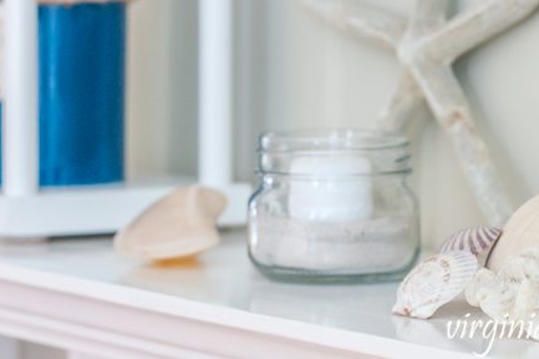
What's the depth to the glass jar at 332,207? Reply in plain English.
The camera is separated from the glass jar at 332,207 by 1024 mm.

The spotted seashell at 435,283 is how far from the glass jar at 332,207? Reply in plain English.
Between the glass jar at 332,207 and the spotted seashell at 435,283, the distance is 111 mm.

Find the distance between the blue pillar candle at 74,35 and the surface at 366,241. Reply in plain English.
The blue pillar candle at 74,35 and the surface at 366,241 are 244 mm apart.

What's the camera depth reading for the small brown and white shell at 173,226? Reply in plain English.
Seen from the camera, the small brown and white shell at 173,226 lies at a depth of 1074 mm.

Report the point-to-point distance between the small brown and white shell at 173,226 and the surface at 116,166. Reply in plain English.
The small brown and white shell at 173,226 and the surface at 116,166 sit about 138 mm from each other.

